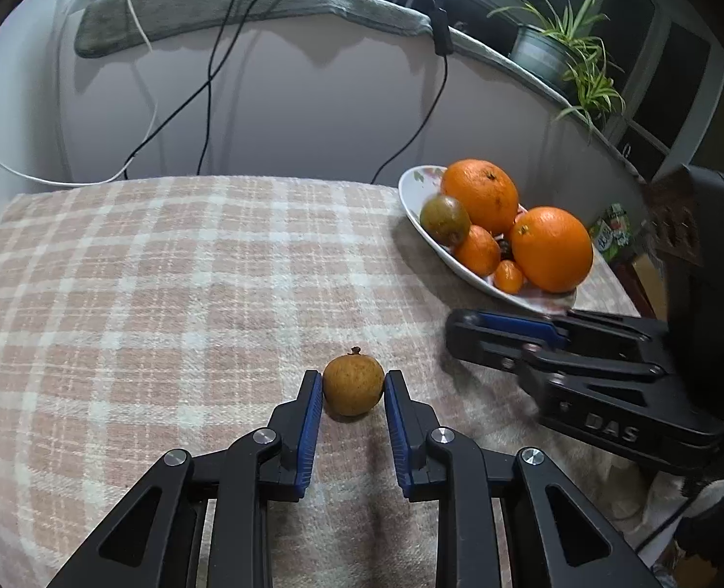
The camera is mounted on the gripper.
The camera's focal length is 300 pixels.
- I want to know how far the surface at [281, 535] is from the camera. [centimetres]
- 8.5 centimetres
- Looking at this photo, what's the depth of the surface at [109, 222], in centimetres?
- 15.3 centimetres
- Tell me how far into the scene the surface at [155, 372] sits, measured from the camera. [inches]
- 4.4 inches
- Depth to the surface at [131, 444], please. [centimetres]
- 8.6 centimetres
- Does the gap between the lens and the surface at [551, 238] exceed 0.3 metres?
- no
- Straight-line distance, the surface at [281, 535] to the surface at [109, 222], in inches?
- 8.6 inches
